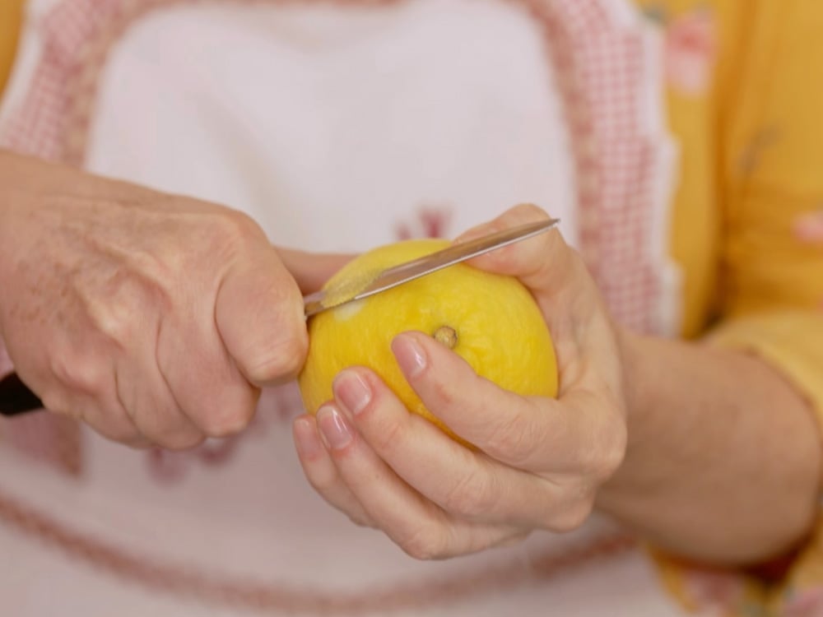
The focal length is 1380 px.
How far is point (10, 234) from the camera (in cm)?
49.1
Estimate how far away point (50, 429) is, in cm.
63.3
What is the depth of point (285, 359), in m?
0.452
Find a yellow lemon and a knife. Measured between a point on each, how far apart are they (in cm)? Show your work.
Yellow lemon: at (439, 313), depth ≈ 44.9 cm
Knife: at (419, 266), depth ≈ 43.8 cm
Offset in the image plane ≈ 1.7 cm
Depth offset = 44.9 - 43.8 = 1.1 cm
Distance = √(offset in the image plane² + depth offset²) = √(1.7² + 1.1²) = 2.0 cm
